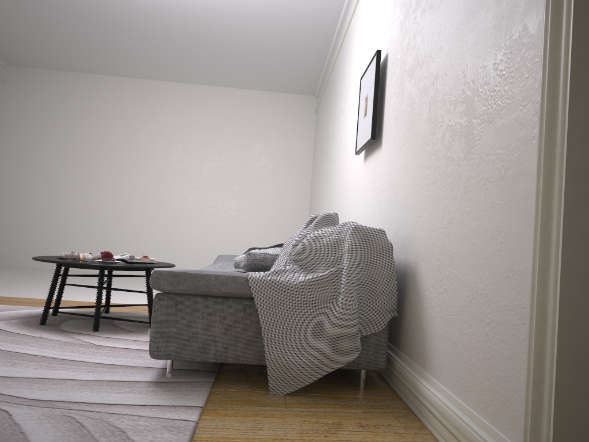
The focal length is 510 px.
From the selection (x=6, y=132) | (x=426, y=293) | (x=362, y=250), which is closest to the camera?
(x=426, y=293)

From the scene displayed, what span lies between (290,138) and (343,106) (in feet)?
11.4

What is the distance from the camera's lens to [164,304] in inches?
88.5

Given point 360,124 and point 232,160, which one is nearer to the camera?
point 360,124

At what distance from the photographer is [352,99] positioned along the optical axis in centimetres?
460

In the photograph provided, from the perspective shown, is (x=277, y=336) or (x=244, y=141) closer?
(x=277, y=336)

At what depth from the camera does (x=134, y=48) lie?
23.1ft

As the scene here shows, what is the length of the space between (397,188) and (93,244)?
685 cm

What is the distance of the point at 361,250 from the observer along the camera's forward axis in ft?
7.62

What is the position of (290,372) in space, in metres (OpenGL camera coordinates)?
(-0.11, -0.64, -2.18)

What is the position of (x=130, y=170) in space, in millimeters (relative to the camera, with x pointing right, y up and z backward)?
(-3020, 842, -8336)

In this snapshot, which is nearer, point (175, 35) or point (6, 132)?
point (175, 35)

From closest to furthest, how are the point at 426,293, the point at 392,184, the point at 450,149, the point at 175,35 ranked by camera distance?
the point at 450,149 → the point at 426,293 → the point at 392,184 → the point at 175,35

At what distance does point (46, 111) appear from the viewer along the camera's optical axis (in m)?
8.25

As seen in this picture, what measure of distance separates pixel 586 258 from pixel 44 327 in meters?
3.18

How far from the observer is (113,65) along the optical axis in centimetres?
786

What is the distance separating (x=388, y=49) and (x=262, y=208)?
18.2 ft

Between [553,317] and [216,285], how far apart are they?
56.9 inches

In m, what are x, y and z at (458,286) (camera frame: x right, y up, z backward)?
(0.50, -0.23, -1.76)

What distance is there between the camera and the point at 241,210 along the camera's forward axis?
27.8 feet

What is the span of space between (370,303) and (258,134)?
6602 millimetres

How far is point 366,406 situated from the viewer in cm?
213

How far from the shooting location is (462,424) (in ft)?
5.09
